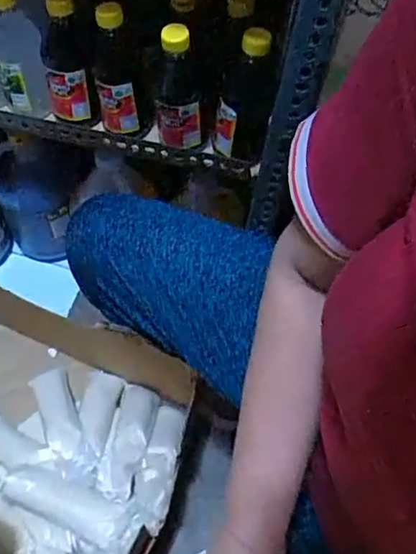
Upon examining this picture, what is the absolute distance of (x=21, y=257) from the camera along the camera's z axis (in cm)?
105.6

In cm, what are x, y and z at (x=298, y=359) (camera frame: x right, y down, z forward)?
(6.5, 5.9, 42.3)

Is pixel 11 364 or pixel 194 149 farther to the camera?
pixel 11 364

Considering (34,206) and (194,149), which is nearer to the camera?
(194,149)

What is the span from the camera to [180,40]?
53.9 cm

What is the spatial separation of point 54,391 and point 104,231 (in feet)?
1.308

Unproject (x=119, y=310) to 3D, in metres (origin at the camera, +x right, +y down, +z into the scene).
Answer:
(-0.094, 0.035, 0.600)

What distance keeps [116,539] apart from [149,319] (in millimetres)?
295

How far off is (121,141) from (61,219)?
0.972 feet

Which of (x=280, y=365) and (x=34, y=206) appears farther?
(x=34, y=206)

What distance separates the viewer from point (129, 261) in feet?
1.863

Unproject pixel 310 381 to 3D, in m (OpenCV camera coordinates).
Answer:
(0.073, 0.074, 0.423)

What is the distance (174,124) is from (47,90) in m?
0.162

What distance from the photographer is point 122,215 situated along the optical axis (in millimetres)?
577

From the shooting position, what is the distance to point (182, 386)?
908 millimetres

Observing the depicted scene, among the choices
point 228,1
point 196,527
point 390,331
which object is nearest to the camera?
point 390,331

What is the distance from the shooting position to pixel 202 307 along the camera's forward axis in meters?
0.556

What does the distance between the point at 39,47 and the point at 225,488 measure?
2.127ft

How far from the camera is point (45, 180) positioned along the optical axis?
33.57 inches

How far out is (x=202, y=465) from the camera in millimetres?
854

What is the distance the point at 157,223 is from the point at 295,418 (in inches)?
9.73

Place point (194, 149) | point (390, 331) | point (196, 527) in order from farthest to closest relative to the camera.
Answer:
point (196, 527), point (194, 149), point (390, 331)

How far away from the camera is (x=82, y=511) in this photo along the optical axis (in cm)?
72.1
